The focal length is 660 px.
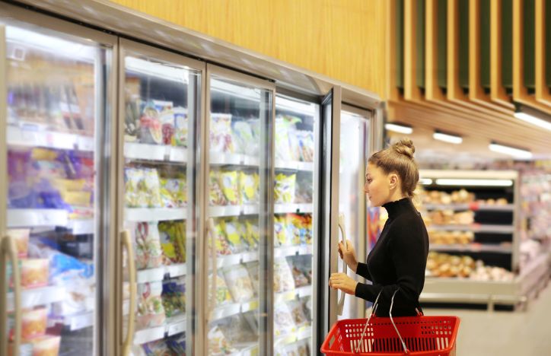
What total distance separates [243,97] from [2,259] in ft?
5.25

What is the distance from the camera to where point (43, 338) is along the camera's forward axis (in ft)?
7.61

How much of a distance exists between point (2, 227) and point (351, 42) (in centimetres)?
299

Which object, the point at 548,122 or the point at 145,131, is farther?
the point at 548,122

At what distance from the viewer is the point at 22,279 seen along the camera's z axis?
2.22m

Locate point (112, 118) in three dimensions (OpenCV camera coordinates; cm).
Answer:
(-59, -22, 240)

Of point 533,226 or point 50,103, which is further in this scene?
point 533,226

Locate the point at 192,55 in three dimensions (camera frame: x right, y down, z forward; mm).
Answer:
(-350, -522, 2812)

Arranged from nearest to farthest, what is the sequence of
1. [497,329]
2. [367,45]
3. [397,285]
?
[397,285] < [367,45] < [497,329]

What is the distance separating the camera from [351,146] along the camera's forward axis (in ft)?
14.5

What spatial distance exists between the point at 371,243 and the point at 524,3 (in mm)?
2919

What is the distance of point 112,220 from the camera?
2.40 metres

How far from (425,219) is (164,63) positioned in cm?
896

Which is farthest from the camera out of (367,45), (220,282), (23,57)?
(367,45)

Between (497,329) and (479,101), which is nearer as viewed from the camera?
(479,101)

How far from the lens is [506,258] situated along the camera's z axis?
10898 millimetres

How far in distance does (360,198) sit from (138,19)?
2344mm

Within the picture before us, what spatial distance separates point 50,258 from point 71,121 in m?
0.49

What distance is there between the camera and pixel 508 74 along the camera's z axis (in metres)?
6.00

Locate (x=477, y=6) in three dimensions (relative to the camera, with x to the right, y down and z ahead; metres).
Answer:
(1.85, -1.57, 6.07)

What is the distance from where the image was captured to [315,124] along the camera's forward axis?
3.86 metres

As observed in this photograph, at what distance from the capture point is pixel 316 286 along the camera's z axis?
12.8ft

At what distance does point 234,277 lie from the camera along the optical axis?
341 cm
